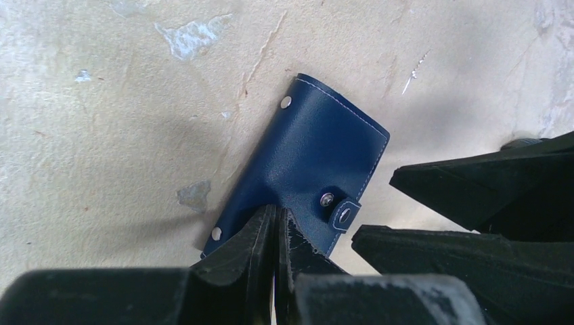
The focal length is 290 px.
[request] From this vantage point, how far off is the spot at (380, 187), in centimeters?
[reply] 21.9 cm.
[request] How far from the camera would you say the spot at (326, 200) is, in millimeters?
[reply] That's 166 mm.
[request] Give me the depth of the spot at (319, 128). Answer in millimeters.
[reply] 147 mm, roughly.
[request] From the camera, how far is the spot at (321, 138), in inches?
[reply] 5.9 in.
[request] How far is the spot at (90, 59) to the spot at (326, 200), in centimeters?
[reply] It comes to 12.5 cm.
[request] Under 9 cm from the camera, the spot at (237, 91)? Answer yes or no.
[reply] No.
